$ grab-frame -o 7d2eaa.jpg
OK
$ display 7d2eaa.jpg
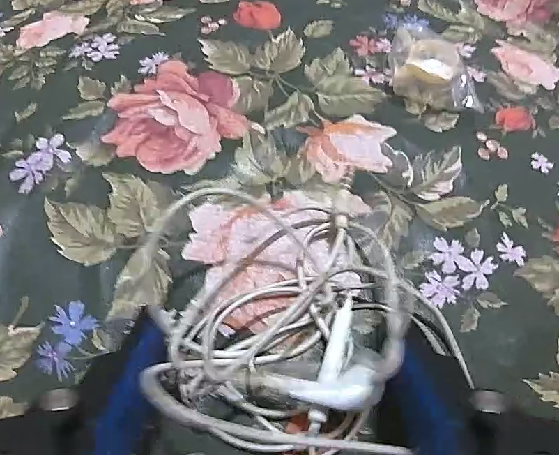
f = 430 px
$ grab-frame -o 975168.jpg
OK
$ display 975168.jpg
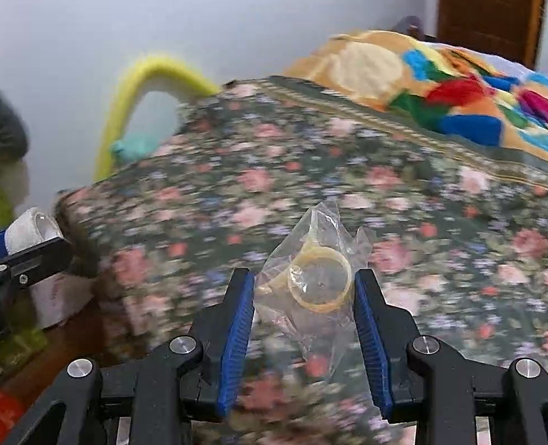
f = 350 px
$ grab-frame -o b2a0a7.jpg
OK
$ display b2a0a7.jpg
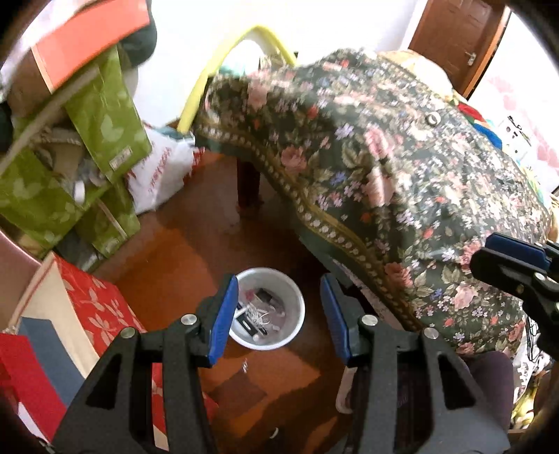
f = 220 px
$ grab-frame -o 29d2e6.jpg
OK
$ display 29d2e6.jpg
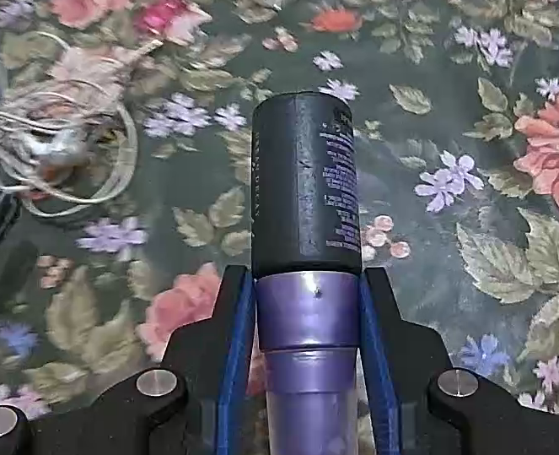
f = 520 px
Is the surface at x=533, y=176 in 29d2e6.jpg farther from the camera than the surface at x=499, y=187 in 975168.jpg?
No.
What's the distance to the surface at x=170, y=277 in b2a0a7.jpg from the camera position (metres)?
0.602
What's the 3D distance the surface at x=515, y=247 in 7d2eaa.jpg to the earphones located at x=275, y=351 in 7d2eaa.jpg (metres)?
0.091
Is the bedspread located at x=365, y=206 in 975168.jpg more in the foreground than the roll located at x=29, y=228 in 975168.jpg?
No.
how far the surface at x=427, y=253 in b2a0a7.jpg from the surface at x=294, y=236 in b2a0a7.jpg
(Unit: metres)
0.485
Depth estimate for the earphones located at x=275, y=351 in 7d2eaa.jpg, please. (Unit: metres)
0.118
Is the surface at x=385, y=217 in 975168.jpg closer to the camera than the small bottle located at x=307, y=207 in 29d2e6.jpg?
No.
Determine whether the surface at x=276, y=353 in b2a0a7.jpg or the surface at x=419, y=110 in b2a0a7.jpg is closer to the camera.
surface at x=419, y=110 in b2a0a7.jpg
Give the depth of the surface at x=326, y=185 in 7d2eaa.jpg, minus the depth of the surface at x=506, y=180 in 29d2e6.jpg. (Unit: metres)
-0.038
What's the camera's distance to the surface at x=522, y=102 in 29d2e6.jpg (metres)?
0.194
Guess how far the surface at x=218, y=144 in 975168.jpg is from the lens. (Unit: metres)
0.678
